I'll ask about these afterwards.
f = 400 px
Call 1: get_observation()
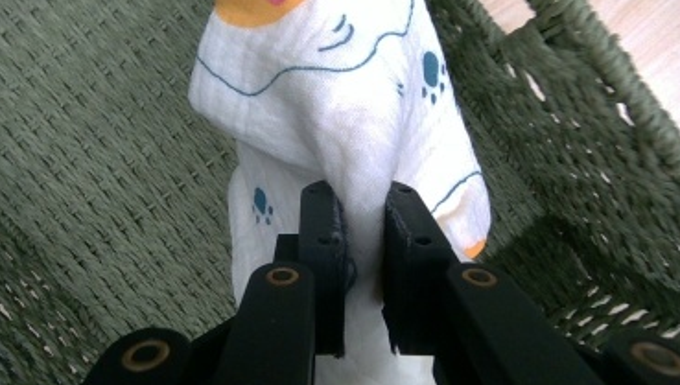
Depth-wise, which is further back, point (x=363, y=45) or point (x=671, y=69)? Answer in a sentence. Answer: Ranking point (x=363, y=45) and point (x=671, y=69) by depth, the farther comes out as point (x=671, y=69).
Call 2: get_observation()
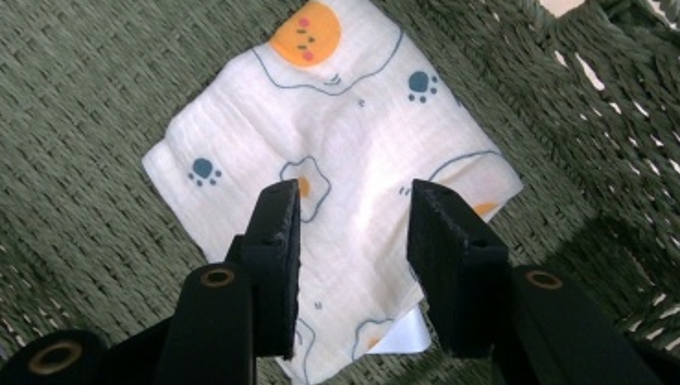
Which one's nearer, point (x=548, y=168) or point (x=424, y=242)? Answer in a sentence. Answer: Of point (x=424, y=242) and point (x=548, y=168), the one nearer the lens is point (x=424, y=242).
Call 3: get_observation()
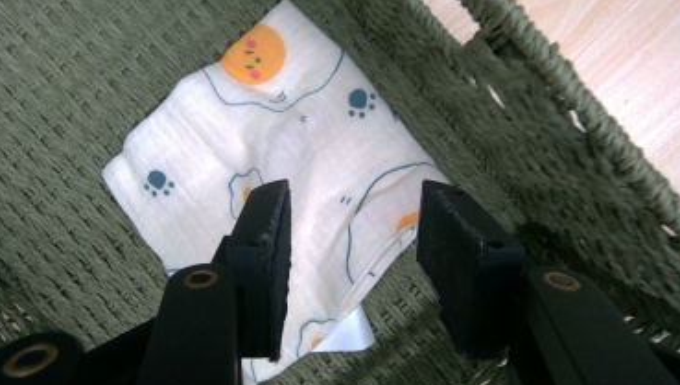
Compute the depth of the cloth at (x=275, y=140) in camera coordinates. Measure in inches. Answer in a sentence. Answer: In camera coordinates, the cloth at (x=275, y=140) has a depth of 7.8 inches.
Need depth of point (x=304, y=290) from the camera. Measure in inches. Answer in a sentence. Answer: The estimated depth of point (x=304, y=290) from the camera is 8.1 inches.
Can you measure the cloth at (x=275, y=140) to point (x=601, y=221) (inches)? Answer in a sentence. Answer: Taking depth into account, the cloth at (x=275, y=140) and point (x=601, y=221) are 5.6 inches apart.
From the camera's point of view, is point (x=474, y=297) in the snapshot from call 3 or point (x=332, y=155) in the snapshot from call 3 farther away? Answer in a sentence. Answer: Measured from the camera, the farther of point (x=332, y=155) in the snapshot from call 3 and point (x=474, y=297) in the snapshot from call 3 is point (x=332, y=155) in the snapshot from call 3.
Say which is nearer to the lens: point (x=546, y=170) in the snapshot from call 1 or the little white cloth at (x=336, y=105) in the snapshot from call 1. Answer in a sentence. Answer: Between point (x=546, y=170) in the snapshot from call 1 and the little white cloth at (x=336, y=105) in the snapshot from call 1, the one that comes first in depth is the little white cloth at (x=336, y=105) in the snapshot from call 1.
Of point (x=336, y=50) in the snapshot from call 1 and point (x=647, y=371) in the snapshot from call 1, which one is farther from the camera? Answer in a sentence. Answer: Of point (x=647, y=371) in the snapshot from call 1 and point (x=336, y=50) in the snapshot from call 1, the one with the larger depth is point (x=336, y=50) in the snapshot from call 1.
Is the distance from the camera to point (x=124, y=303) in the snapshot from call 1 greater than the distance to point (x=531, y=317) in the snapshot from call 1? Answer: yes
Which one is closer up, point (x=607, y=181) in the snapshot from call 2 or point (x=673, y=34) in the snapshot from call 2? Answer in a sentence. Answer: Depth-wise, of point (x=607, y=181) in the snapshot from call 2 and point (x=673, y=34) in the snapshot from call 2, the nearer is point (x=673, y=34) in the snapshot from call 2.
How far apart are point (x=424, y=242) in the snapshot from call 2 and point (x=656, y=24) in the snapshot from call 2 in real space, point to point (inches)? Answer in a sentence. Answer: The distance of point (x=424, y=242) in the snapshot from call 2 from point (x=656, y=24) in the snapshot from call 2 is about 3.4 inches.
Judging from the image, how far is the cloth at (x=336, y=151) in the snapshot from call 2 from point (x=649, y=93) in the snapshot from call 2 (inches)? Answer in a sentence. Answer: The Euclidean distance from the cloth at (x=336, y=151) in the snapshot from call 2 to point (x=649, y=93) in the snapshot from call 2 measures 4.5 inches.
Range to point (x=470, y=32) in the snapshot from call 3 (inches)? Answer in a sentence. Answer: Measured from the camera, point (x=470, y=32) in the snapshot from call 3 is 9.1 inches away.
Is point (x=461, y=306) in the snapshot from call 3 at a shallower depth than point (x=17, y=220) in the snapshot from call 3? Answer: yes
